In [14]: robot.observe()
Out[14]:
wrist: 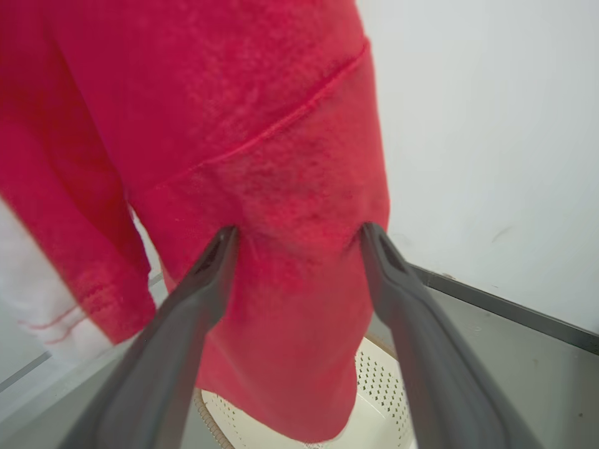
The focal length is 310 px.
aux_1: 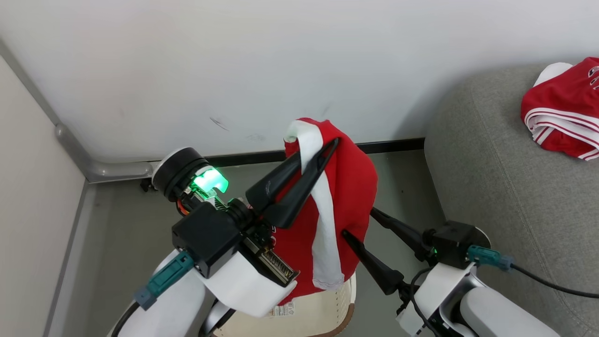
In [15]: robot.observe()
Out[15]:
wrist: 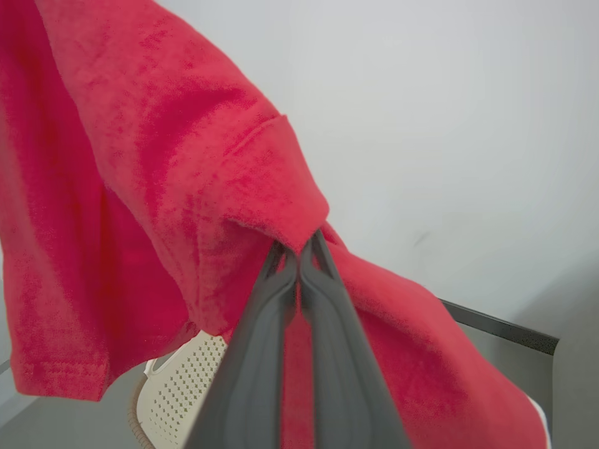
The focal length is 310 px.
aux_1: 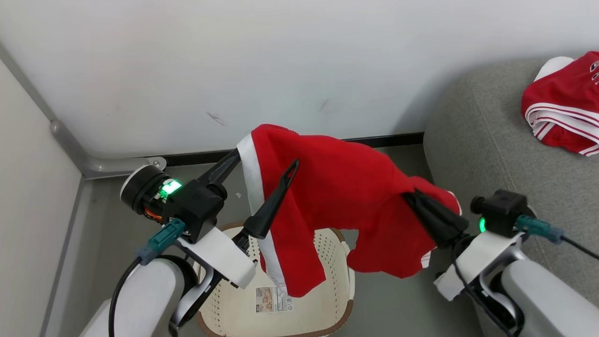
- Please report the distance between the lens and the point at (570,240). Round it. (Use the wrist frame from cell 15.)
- 43 centimeters.
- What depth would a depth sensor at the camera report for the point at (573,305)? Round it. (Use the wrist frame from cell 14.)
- 48 centimeters.
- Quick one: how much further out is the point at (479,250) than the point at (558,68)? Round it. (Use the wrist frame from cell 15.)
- 17 centimeters.
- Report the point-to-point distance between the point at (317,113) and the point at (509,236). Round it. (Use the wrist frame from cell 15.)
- 37 centimeters.
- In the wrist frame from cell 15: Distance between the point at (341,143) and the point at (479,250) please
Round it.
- 29 centimeters.
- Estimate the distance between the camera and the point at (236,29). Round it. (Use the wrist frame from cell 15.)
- 57 centimeters.
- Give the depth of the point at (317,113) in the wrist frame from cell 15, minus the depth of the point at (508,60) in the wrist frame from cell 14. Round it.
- 17 centimeters.
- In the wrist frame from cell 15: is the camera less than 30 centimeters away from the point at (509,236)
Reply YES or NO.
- NO.
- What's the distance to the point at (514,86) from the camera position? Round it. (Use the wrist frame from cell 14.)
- 40 centimeters.
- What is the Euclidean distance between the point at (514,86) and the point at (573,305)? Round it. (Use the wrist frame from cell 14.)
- 34 centimeters.
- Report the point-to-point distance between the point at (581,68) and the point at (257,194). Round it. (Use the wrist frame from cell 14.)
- 46 centimeters.
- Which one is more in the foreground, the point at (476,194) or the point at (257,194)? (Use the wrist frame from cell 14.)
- The point at (257,194).
